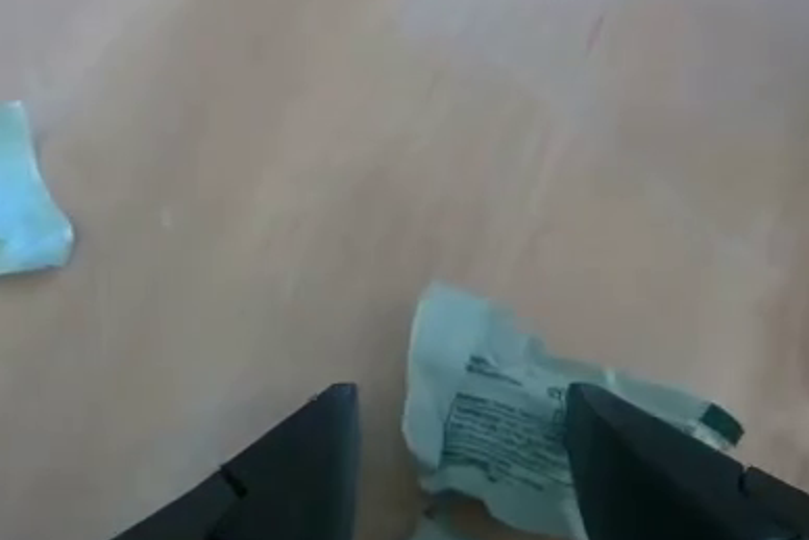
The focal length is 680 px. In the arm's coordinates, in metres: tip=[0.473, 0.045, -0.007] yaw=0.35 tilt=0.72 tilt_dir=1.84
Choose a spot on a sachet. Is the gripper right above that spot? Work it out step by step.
Sachet: pixel (532, 428)
Where the gripper would land: (477, 421)
Error right in the picture ~ 0.009 m
Error up in the picture ~ -0.001 m
Picture right, in the arm's axes = (cos(yaw), sin(yaw)) = (cos(0.35), sin(0.35)) = (0.939, 0.343)
Picture up, in the arm's axes = (-sin(yaw), cos(yaw)) = (-0.343, 0.939)
Move = error right * picture right + error up * picture up = 0.009 * (0.939, 0.343) + (-0.001) * (-0.343, 0.939) = (0.009, 0.002) m
New position = tip + move = (0.473, 0.045) + (0.009, 0.002) = (0.482, 0.047) m
Length of the move = sqrt(0.009**2 + 0.002**2) = 0.009 m
Lined up (within 0.02 m)? 0.009 < 0.02, so yes
